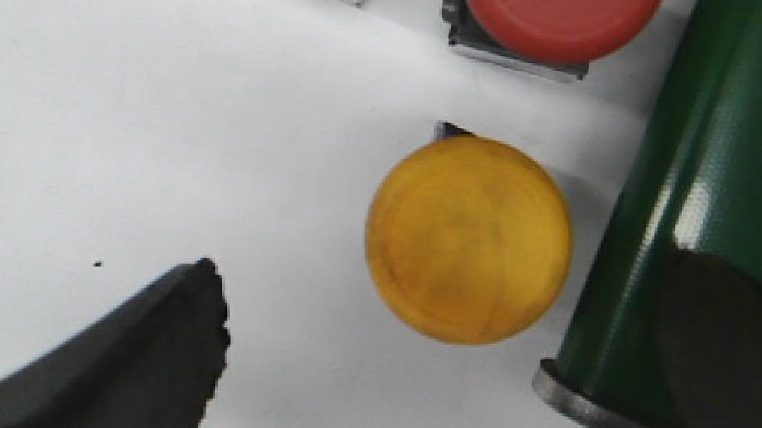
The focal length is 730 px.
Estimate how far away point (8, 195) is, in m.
0.209
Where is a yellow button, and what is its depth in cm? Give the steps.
Position in the image: (466, 230)
Endpoints: (372, 209), (566, 273)
Size in the image = sqrt((566 - 372)**2 + (273 - 209)**2) = 204 px
Actual size ~ 3.7 cm
Depth = focal length * actual size / size in the image = 730 * 3.7 / 204 = 13.2 cm
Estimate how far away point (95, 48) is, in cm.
20.8
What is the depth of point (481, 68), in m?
0.208
